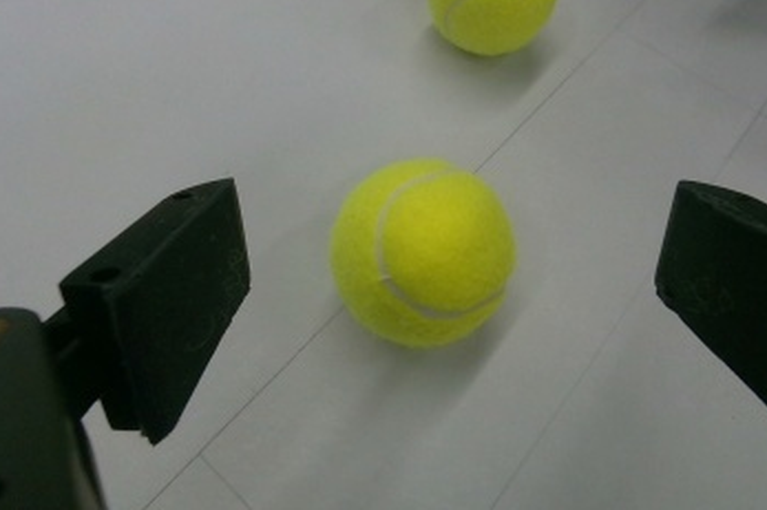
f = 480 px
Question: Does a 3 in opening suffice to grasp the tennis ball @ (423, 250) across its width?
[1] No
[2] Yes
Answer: 2

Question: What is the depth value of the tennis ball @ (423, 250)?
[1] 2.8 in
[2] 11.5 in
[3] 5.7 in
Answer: 3

